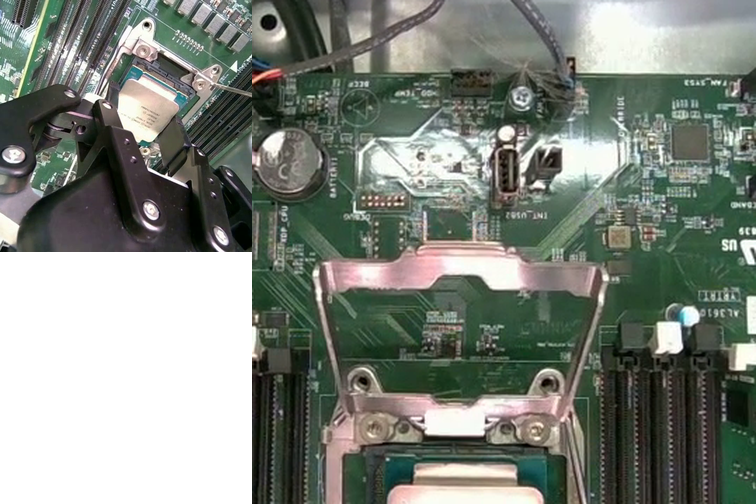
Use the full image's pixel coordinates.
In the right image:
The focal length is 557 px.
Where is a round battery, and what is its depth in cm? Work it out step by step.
Location: (287, 162)
Opposite edges: (265, 136), (313, 193)
Apparent span = √((313 - 265)² + (193 - 136)²) = 75 px
True span ≈ 2.3 cm
Depth = focal length × true span / apparent span = 557 × 2.3 / 75 = 17.1 cm
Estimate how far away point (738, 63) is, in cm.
18.7
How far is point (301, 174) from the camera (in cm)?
16.5
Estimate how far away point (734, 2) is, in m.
0.189
